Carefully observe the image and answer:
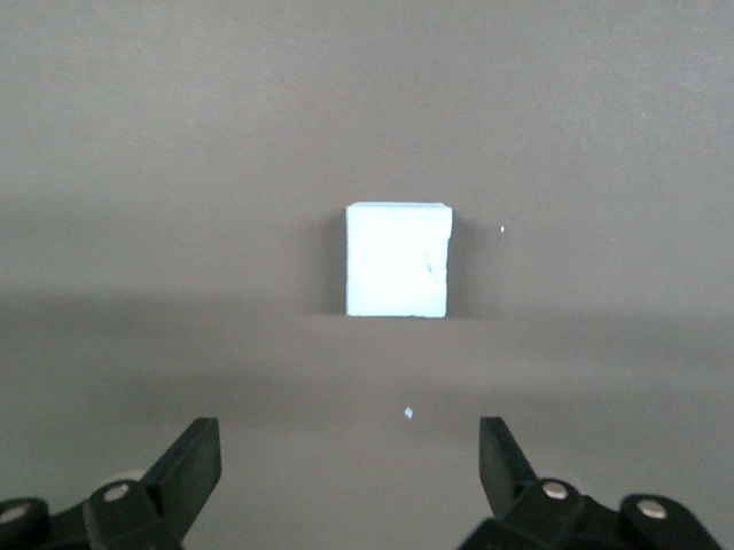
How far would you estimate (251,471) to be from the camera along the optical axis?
0.338 metres

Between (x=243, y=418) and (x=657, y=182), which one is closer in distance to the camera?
(x=657, y=182)

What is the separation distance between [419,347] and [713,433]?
8.90 inches

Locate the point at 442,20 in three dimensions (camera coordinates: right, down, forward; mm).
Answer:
(45, -159, 272)

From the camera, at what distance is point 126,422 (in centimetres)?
33.3

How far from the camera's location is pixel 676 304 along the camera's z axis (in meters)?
0.303

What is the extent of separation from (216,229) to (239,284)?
0.041 meters

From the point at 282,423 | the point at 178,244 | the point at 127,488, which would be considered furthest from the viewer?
the point at 282,423

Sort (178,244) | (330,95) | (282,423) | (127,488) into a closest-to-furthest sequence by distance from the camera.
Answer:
(127,488)
(330,95)
(178,244)
(282,423)

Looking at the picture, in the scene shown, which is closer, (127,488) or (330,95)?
(127,488)

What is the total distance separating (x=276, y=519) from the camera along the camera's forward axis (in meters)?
0.345

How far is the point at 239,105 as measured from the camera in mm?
286

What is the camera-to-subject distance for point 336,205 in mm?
297

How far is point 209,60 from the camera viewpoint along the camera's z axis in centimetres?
28.1

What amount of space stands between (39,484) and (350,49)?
399 mm

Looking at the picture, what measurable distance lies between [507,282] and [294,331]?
15.2cm

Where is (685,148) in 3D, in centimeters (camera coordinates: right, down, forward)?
(20.3, -8.3, 28.3)

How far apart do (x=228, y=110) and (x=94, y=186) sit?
0.350 ft

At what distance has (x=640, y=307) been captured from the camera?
0.305 metres

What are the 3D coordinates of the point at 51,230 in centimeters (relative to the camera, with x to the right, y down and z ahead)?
(-22.2, -3.2, 30.6)

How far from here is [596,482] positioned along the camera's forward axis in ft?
1.088

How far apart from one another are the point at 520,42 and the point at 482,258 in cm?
13.7

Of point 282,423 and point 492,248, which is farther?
point 282,423
